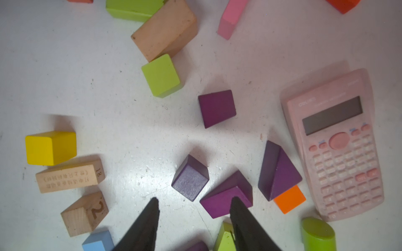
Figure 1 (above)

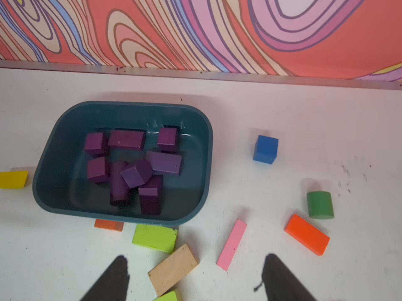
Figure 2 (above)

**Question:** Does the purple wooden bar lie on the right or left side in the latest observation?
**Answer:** left

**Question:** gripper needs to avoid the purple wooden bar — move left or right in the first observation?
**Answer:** left

